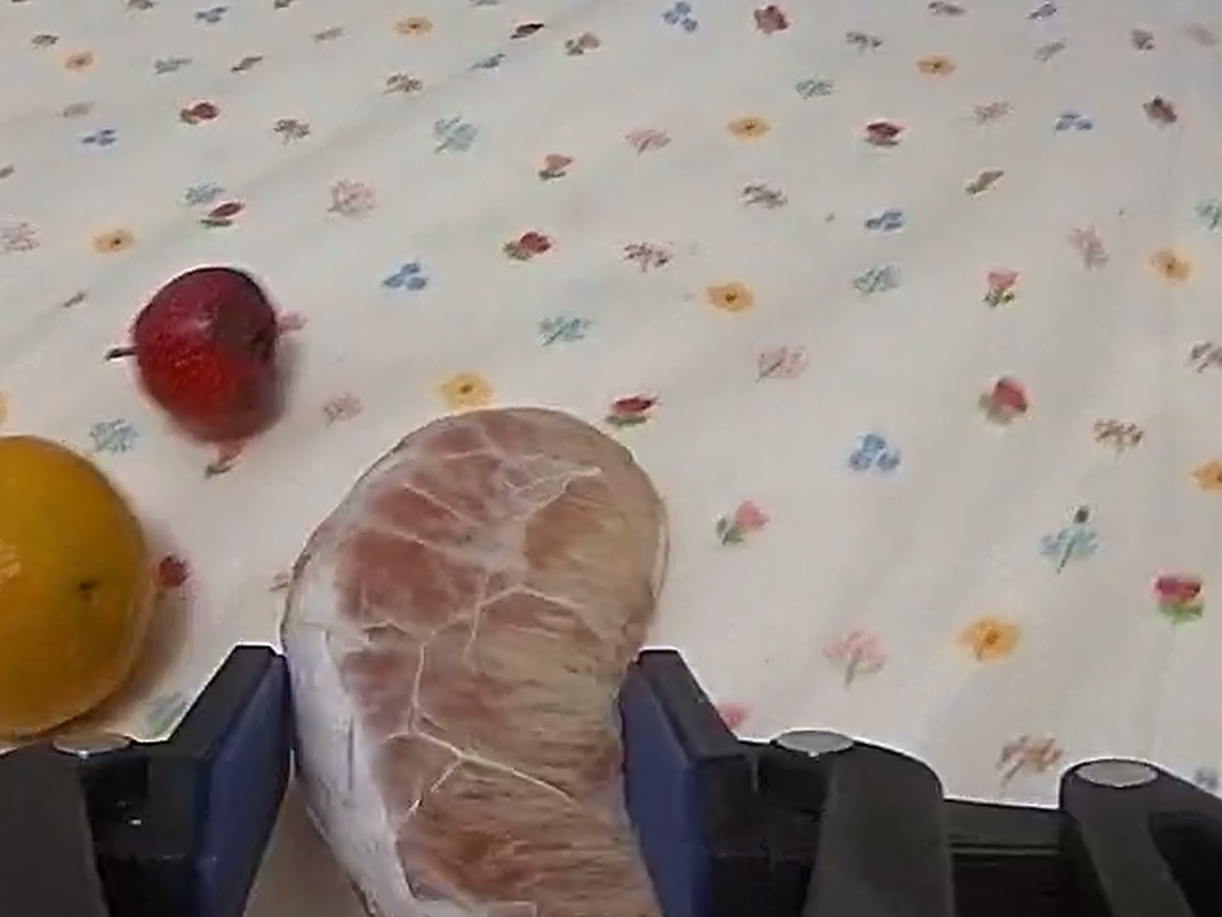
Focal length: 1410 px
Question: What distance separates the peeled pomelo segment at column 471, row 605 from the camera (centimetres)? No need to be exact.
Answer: 14 cm.

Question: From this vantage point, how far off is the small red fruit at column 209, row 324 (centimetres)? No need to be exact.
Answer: 21 cm.

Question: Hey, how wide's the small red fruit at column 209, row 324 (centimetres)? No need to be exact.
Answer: 2 cm.

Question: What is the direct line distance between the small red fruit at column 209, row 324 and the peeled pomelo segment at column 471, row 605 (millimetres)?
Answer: 81 mm.

